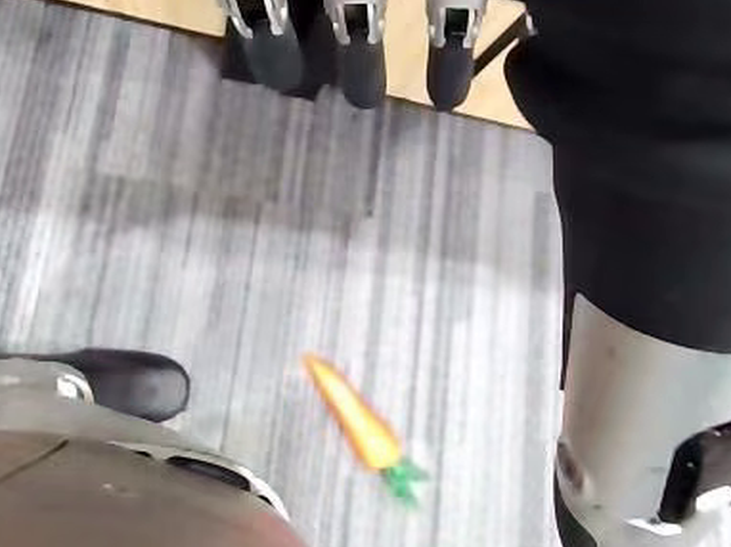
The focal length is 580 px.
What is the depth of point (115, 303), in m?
0.58
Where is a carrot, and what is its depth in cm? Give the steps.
Position in the image: (374, 440)
Edge pixels: (308, 354), (416, 498)
Size in the image = sqrt((416 - 308)^2 + (498 - 354)^2) = 180 px
Actual size: about 20.1 cm
Distance = focal length * actual size / size in the image = 580 * 20.1 / 180 = 64.8 cm
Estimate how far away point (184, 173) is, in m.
0.62
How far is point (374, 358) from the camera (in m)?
0.66
